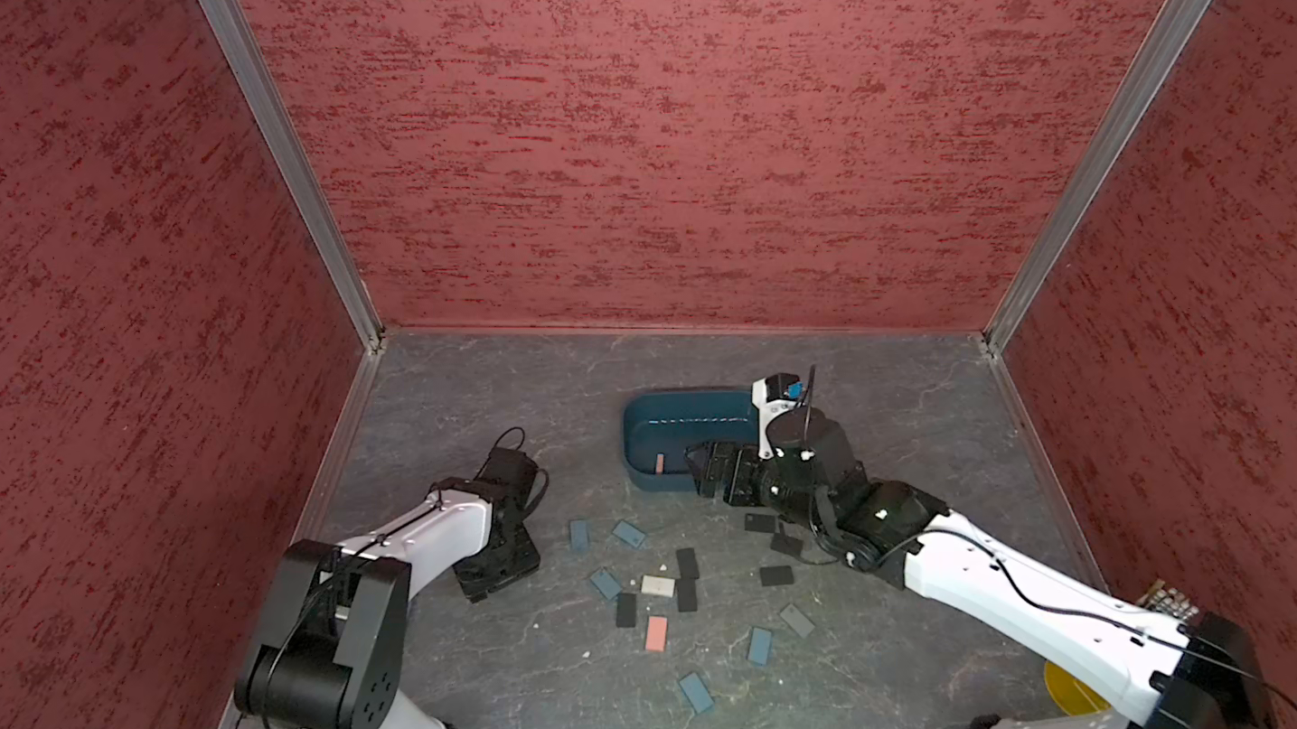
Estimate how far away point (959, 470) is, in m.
1.05
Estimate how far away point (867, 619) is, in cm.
89.6
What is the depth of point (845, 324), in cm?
125.7
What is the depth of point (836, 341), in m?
1.23
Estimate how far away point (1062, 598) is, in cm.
47.1
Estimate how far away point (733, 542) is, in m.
0.97
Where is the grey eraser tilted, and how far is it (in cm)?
(790, 614), 89.1 cm
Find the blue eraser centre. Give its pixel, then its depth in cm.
(606, 584), 91.7 cm
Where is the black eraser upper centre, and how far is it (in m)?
(686, 557), 0.948 m
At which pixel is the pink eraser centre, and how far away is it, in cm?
(657, 626), 88.1 cm
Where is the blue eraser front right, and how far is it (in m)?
(761, 640), 0.866 m
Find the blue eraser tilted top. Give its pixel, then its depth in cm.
(627, 532), 96.9 cm
